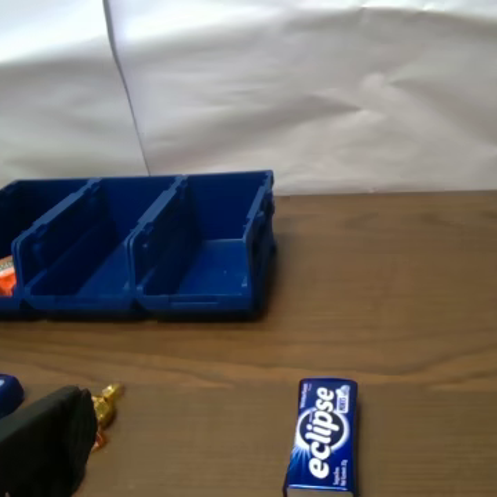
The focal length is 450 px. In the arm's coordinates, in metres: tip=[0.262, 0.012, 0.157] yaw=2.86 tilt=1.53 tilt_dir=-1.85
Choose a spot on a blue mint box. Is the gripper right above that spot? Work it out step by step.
Blue mint box: pixel (322, 467)
Spot straight below the gripper: below the image
Error right in the image ≈ -0.005 m
Error up in the image ≈ 0.075 m
Image right, in the arm's axes = (cos(yaw), sin(yaw)) = (cos(2.86), sin(2.86)) = (-0.961, 0.278)
Image up, in the arm's axes = (-sin(yaw), cos(yaw)) = (-0.278, -0.961)
Move = error right × image right + error up × image up = -0.005 × (-0.961, 0.278) + 0.075 × (-0.278, -0.961) = (-0.016, -0.073) m
New position = tip + move = (0.262, 0.012) + (-0.016, -0.073) = (0.246, -0.061) m
Length of the move = √((-0.016)² + (-0.073)²) = 0.075 m
Lined up (within 0.02 m)? 0.075 ≥ 0.02, so no
